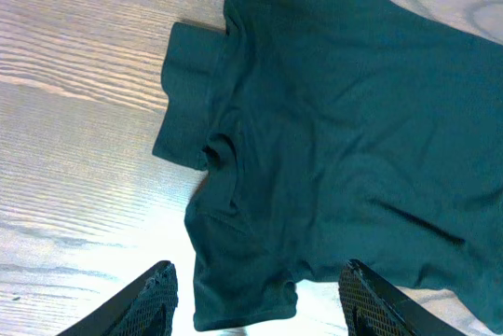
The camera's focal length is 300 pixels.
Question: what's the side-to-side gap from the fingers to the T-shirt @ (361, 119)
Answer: Something like 15.2 cm to the right.

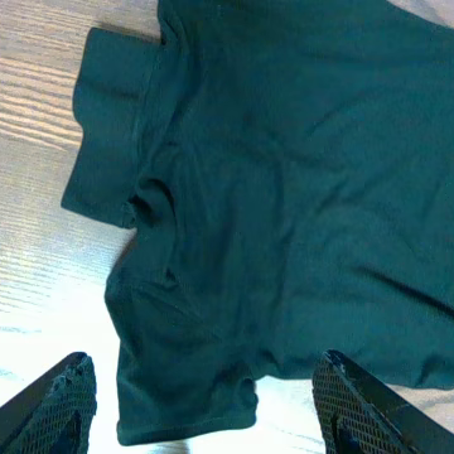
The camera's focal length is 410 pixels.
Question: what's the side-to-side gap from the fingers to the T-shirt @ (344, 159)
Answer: Something like 15.2 cm to the right.

